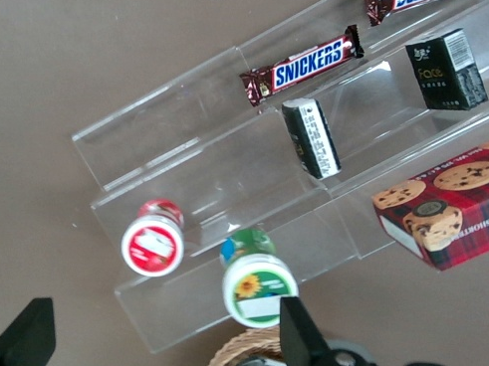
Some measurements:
**Is the x-value of the red-lidded bottle at (153,239) larger than that of the green gum at (258,283) in the image?**
no

**Measuring horizontal pixel position from the image's left edge, is the green gum at (258,283) farther from that edge than the red-lidded bottle at (153,239)?**
yes

